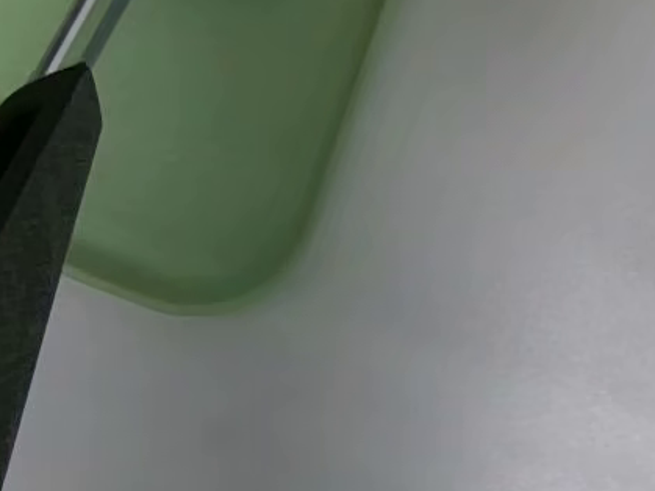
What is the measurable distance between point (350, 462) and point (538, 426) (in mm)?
52

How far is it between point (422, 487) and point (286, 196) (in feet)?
0.286

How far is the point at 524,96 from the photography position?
10.44 inches

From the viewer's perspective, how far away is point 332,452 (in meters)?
0.285

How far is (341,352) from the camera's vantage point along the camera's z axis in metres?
0.281

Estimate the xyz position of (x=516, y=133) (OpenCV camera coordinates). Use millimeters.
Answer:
(51, -30, 267)

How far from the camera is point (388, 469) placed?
0.929ft

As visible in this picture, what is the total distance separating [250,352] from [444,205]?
6.7cm

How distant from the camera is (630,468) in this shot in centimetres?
27.4

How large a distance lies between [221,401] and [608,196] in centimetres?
11.9

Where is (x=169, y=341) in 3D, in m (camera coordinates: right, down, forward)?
(-0.043, 0.026, 0.287)

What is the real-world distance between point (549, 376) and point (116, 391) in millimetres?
119

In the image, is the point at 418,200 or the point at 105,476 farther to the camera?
the point at 105,476

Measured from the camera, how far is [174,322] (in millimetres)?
286

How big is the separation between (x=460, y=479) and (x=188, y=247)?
0.097m

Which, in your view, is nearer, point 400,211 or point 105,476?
point 400,211

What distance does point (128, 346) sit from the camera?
289mm

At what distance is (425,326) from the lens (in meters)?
0.277

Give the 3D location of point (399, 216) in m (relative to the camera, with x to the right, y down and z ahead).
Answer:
(0.020, -0.008, 0.274)

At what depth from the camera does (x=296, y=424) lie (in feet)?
0.935
